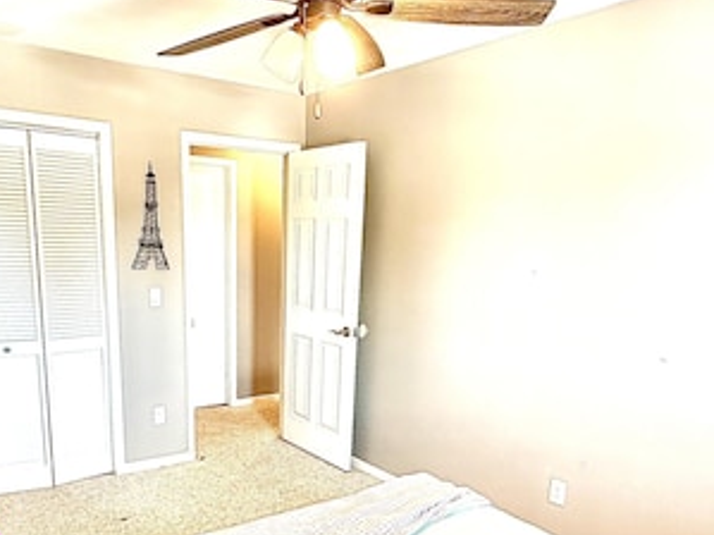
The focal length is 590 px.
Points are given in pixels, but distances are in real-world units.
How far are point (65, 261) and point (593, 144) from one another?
2.66m

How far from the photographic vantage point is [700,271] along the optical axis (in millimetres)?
2372

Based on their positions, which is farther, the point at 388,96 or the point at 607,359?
the point at 388,96

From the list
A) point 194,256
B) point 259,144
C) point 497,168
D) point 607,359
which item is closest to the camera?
point 607,359

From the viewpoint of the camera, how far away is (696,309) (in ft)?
7.78

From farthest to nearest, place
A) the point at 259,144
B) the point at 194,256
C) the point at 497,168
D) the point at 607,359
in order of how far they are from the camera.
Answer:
1. the point at 194,256
2. the point at 259,144
3. the point at 497,168
4. the point at 607,359

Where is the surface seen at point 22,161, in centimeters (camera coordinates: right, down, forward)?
(-176, -52, 308)

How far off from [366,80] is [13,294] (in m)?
2.33

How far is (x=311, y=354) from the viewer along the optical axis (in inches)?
152

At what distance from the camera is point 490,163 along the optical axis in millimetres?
3104

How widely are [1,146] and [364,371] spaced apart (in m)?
2.36

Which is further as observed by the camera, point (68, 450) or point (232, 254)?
point (232, 254)

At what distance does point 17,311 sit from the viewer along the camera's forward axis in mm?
3046

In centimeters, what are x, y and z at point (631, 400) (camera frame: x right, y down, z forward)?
(111, 58, 252)

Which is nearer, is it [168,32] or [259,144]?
[168,32]

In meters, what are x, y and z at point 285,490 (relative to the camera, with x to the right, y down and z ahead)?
(-0.43, 1.33, 3.29)

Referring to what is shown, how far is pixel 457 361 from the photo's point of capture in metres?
3.19

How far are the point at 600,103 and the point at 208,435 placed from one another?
3.17m

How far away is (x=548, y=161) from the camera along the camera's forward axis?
288 cm

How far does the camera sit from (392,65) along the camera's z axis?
3529 mm

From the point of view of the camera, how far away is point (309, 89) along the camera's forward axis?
7.23 ft

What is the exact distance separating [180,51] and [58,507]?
2.35 meters

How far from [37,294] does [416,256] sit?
2.10 meters
